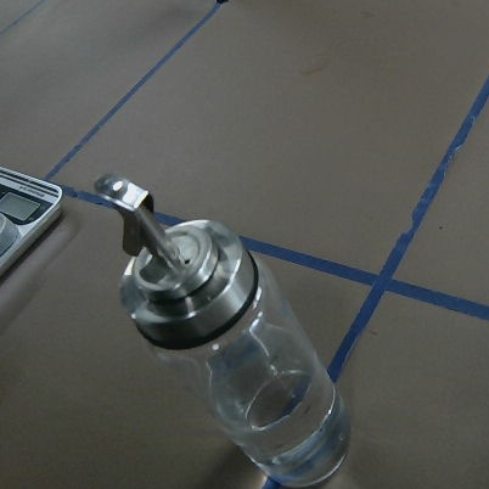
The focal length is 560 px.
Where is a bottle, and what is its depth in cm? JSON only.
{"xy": [212, 309], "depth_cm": 20.6}
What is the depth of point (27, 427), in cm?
38.9
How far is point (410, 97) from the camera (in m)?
0.512
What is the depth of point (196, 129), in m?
0.570
